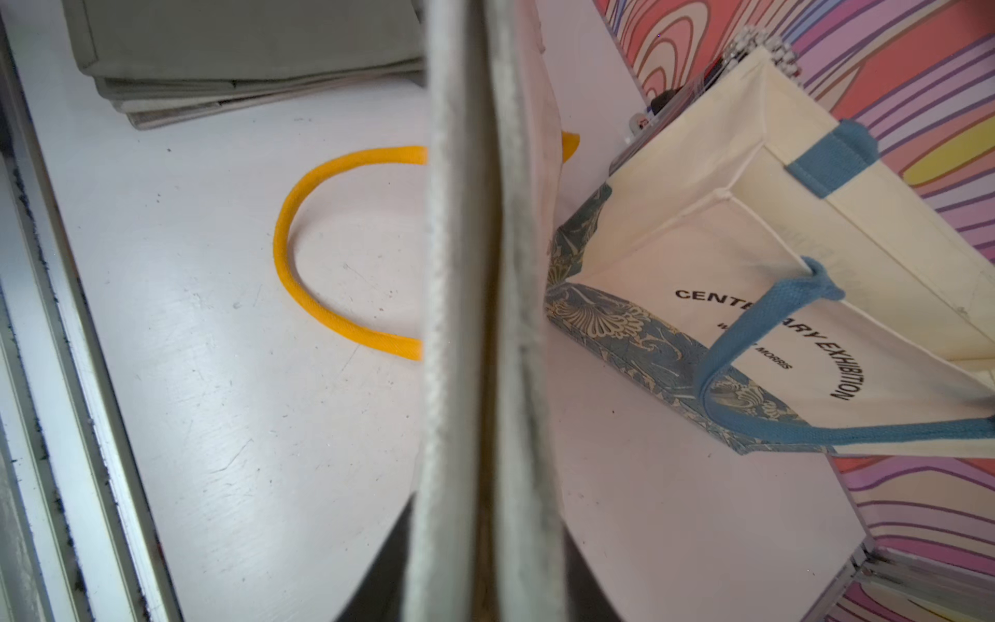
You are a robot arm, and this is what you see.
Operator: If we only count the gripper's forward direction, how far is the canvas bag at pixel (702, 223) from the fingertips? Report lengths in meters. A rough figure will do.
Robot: about 0.14 m
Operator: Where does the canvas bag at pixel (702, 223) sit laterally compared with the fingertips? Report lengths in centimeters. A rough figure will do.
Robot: right 13 cm
